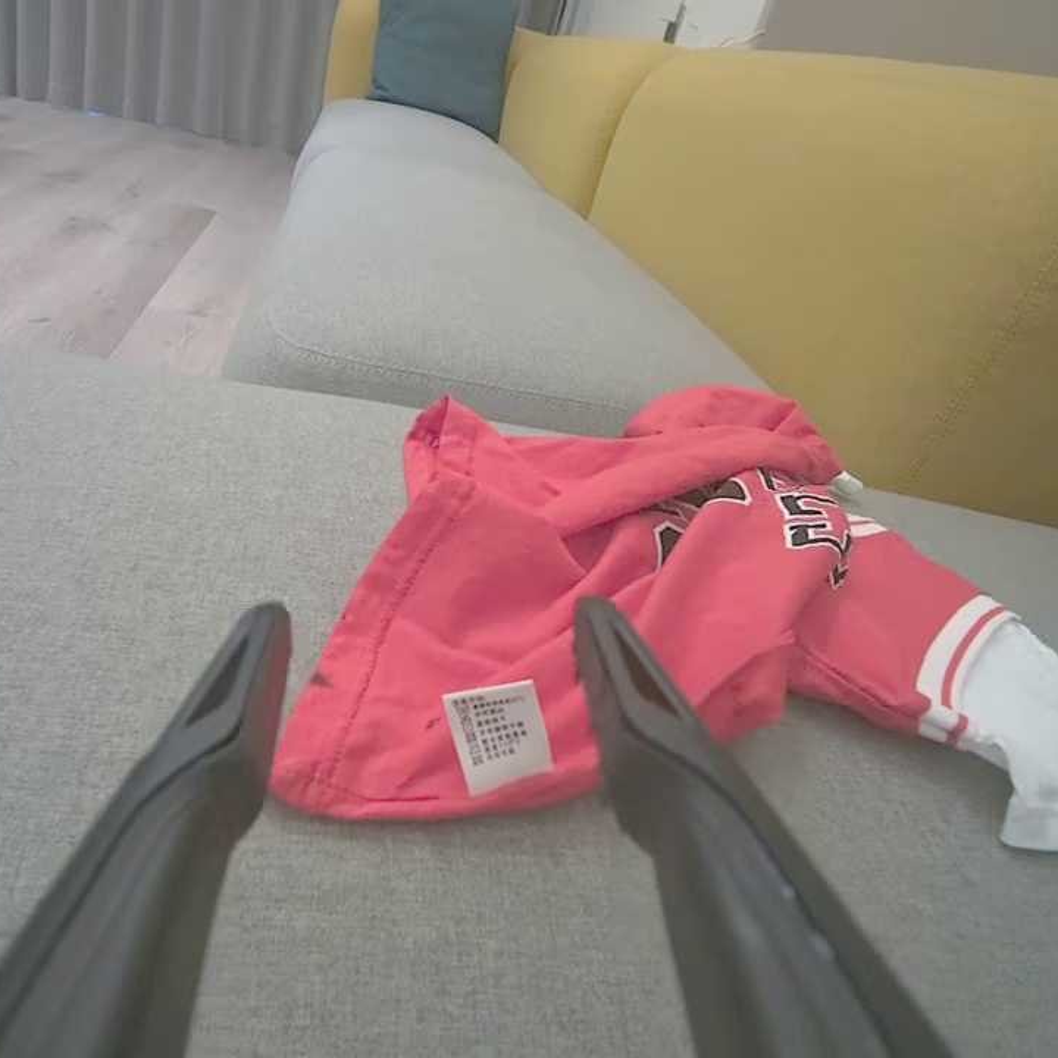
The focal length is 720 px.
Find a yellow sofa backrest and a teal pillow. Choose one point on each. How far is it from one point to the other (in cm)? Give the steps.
Yellow sofa backrest: pixel (998, 254), depth ≈ 57.6 cm
Teal pillow: pixel (444, 38), depth ≈ 229.1 cm
Offset in the image plane ≈ 150.4 cm
Depth offset = 229.1 − 57.6 = 171.5 cm
Straight-line distance = √(offset in the image plane² + depth offset²) = √(150.4² + 171.5²) = 228.1 cm
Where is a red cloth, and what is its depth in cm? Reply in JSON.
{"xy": [797, 600], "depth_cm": 26.4}
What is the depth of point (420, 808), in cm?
19.9
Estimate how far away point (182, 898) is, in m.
0.066
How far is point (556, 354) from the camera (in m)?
0.650
